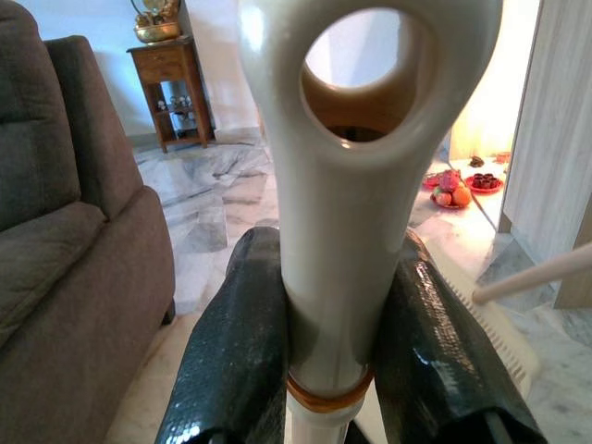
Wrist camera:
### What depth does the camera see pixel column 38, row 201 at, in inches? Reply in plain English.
Pixel column 38, row 201 lies at roughly 31.4 inches from the camera.

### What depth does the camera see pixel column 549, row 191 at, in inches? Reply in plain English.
Pixel column 549, row 191 lies at roughly 40.1 inches from the camera.

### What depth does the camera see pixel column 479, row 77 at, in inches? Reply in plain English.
Pixel column 479, row 77 lies at roughly 2.6 inches from the camera.

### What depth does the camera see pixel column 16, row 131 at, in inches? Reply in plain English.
Pixel column 16, row 131 lies at roughly 30.5 inches from the camera.

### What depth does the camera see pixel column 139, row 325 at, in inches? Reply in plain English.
Pixel column 139, row 325 lies at roughly 36.8 inches from the camera.

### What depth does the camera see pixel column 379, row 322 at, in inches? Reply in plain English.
Pixel column 379, row 322 lies at roughly 2.8 inches from the camera.

